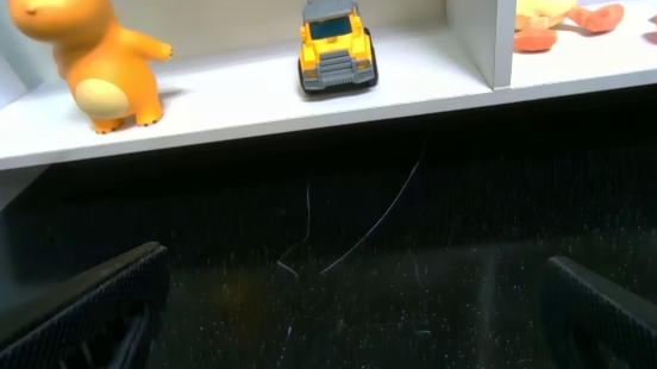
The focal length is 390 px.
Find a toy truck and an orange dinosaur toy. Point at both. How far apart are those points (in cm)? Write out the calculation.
Toy truck: at (336, 63), depth ≈ 29.3 cm
Orange dinosaur toy: at (61, 6), depth ≈ 27.0 cm
Offset across the image ≈ 19.7 cm
Depth offset = 29.3 - 27.0 = 2.3 cm
Total distance = √(offset across the image² + depth offset²) = √(19.7² + 2.3²) = 19.8 cm
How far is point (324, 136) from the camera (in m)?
0.449
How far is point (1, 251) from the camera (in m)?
0.378
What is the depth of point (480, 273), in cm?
26.3
